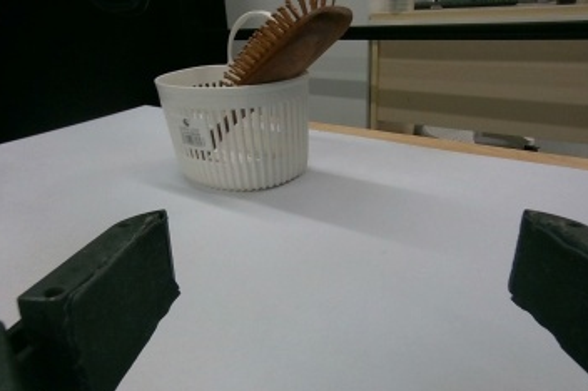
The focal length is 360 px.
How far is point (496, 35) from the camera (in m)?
0.945
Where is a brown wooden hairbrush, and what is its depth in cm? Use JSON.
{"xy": [303, 29], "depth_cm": 26.6}
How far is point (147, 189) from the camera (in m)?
0.372
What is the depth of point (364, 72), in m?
1.502
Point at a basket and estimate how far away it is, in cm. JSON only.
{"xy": [239, 126], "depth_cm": 31.8}
